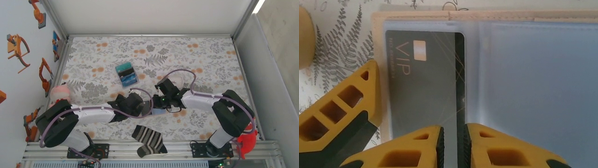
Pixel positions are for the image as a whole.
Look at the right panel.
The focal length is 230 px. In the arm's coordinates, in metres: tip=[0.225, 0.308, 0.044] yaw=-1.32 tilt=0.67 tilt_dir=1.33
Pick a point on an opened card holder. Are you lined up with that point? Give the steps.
Opened card holder: pixel (544, 87)
Where the gripper would land, going straight down: (481, 114)
Error right in the picture ≈ 0.029 m
Error up in the picture ≈ 0.019 m
Picture right, in the arm's axes = (cos(yaw), sin(yaw)) = (cos(-1.32), sin(-1.32)) = (0.248, -0.969)
Picture up, in the arm's axes = (-sin(yaw), cos(yaw)) = (0.969, 0.248)
Move = error right * picture right + error up * picture up = 0.029 * (0.248, -0.969) + 0.019 * (0.969, 0.248) = (0.026, -0.023) m
Goal = tip + move = (0.225, 0.308) + (0.026, -0.023) = (0.251, 0.285) m
Length of the move = sqrt(0.026^2 + (-0.023)^2) = 0.035 m
Lined up (within 0.02 m)? 0.035 >= 0.02, so no
